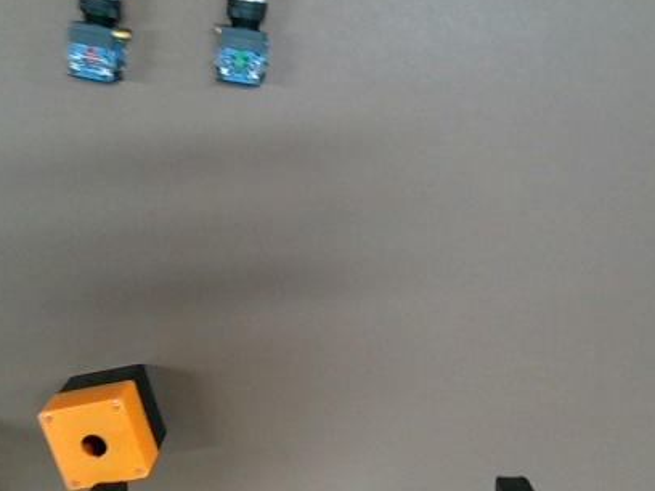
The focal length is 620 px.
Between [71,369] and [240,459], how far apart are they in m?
0.18

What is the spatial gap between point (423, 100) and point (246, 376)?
28.8 centimetres

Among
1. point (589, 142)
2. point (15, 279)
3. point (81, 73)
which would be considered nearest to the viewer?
point (81, 73)

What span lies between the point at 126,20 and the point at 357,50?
0.18m

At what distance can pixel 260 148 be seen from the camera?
1.673ft

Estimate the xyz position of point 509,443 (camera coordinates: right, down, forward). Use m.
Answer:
(0.175, 0.190, 0.583)

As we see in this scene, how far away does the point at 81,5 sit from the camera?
18.15 inches

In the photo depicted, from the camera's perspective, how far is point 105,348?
56.2 cm

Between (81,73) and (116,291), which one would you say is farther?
(116,291)

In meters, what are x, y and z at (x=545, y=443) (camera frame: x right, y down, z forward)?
(0.209, 0.191, 0.582)

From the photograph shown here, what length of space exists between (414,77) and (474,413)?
310 mm

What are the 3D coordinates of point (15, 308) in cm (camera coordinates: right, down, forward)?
(-27.3, 5.6, 55.3)

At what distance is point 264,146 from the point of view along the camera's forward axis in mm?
510

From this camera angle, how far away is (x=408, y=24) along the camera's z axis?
482 millimetres

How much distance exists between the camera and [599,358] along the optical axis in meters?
0.56

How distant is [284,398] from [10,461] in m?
0.27

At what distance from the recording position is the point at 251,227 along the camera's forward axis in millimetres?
529

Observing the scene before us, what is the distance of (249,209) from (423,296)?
0.17 metres

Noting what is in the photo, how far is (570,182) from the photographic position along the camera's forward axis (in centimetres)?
51.3

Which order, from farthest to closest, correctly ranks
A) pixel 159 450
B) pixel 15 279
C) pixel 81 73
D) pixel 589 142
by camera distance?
pixel 159 450, pixel 15 279, pixel 589 142, pixel 81 73

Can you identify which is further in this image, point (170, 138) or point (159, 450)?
point (159, 450)

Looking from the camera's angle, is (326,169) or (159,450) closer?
(326,169)

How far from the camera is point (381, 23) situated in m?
0.48
